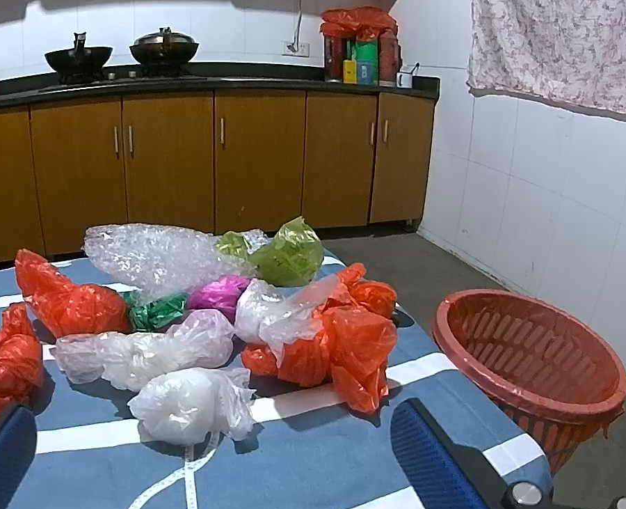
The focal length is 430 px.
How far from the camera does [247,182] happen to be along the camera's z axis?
1.875 m

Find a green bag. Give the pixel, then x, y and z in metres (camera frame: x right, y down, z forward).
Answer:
(289, 250), at (-0.026, -0.005, 0.467)

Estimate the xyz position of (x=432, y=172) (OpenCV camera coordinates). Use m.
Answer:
(0.668, -0.448, 2.258)

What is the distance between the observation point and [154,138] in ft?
5.325

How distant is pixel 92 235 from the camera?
362 millimetres

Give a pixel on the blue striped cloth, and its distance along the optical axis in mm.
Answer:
(94, 494), 230 mm

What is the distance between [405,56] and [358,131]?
71.2cm

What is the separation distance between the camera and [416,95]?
2.085 m

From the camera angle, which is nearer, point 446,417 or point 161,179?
point 446,417

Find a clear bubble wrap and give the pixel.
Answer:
(164, 254)

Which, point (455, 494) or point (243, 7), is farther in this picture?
point (243, 7)

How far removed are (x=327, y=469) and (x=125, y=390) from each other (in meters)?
0.189

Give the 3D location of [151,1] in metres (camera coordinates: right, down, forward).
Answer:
(-0.759, -1.359, 1.852)

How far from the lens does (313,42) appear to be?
7.614 feet

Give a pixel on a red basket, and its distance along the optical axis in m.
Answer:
(531,365), 0.602 m

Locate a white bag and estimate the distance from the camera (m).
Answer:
(194,406), 0.282 m

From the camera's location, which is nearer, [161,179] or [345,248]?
[161,179]

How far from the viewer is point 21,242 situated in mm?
1506

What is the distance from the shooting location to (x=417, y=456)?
9.9cm

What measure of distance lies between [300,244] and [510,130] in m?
1.656

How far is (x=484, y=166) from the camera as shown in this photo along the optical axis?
1917 millimetres

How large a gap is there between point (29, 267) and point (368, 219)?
195.5 centimetres
